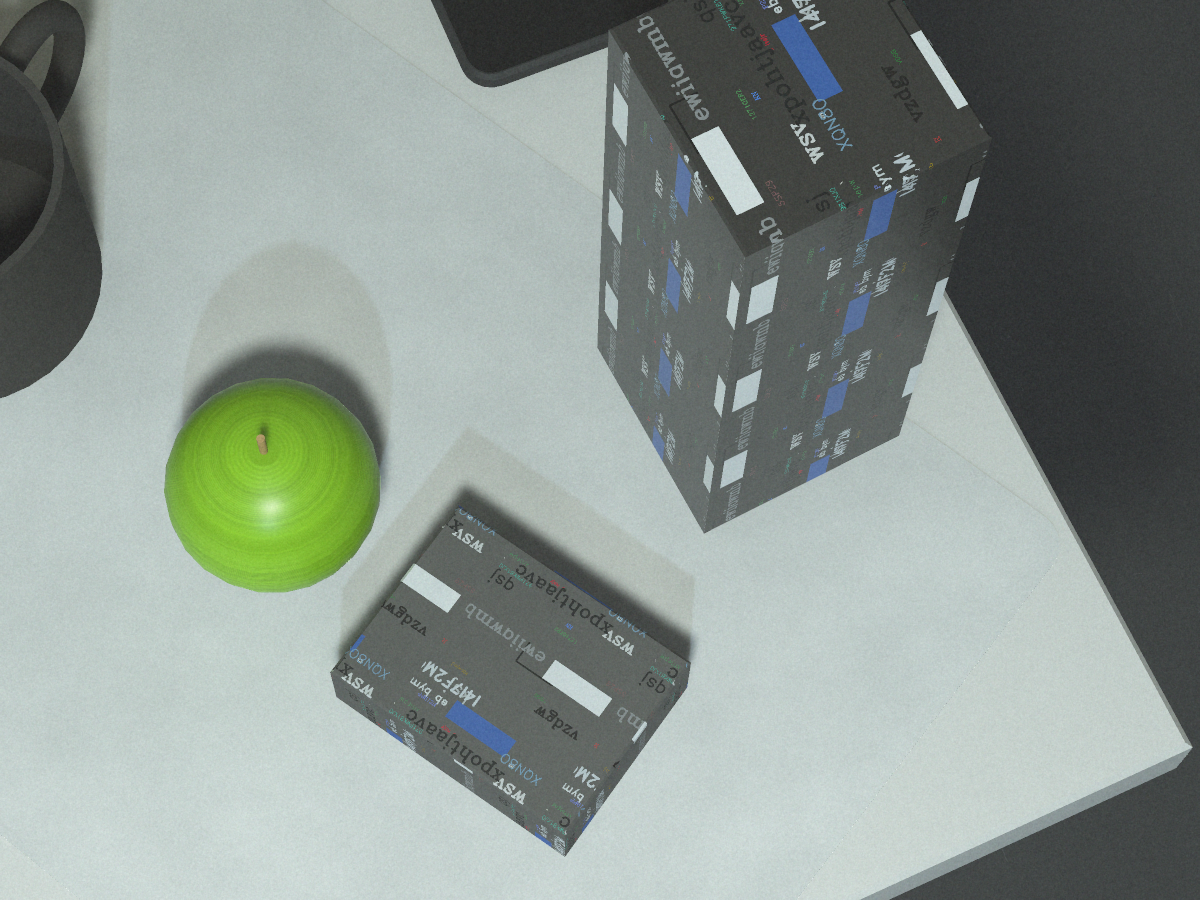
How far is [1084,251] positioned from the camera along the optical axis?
5.643 feet

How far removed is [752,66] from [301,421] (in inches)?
7.86

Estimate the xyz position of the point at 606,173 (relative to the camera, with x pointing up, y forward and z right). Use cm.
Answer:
(7.6, 80.5, 0.2)

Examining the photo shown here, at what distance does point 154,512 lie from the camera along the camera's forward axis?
0.905m

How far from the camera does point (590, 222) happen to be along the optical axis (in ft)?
3.091

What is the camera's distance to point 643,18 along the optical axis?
0.731m

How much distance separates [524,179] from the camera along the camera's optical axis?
94.7cm

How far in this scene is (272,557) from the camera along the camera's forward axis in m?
0.853

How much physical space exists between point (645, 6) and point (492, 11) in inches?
1.99

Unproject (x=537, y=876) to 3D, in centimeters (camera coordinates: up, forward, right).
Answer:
(-12.7, 86.7, -1.9)

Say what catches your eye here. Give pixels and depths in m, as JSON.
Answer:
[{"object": "box", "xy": [511, 679], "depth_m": 0.858}]

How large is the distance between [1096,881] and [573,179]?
0.769 metres

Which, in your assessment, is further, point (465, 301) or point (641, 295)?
point (465, 301)

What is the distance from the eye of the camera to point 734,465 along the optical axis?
85.7 centimetres

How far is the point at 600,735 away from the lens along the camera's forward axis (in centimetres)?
85.3

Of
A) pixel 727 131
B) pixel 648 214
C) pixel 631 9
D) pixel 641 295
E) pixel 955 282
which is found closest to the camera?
pixel 727 131

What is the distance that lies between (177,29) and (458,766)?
27.5cm

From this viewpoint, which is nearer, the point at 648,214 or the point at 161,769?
the point at 648,214
